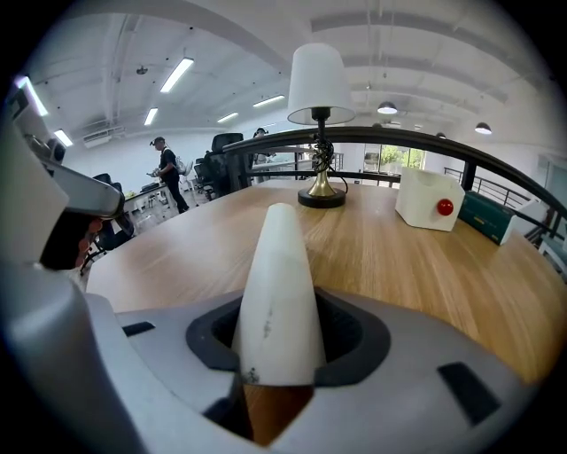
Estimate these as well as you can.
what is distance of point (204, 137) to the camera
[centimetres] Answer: 454.7 centimetres from the camera.
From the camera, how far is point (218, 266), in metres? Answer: That's 0.161 metres.
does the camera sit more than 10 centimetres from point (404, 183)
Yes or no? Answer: yes
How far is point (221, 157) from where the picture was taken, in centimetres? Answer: It's 115.5 centimetres away.
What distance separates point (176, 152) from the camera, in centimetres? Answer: It's 397.8 centimetres away.
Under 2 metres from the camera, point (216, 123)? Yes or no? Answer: no
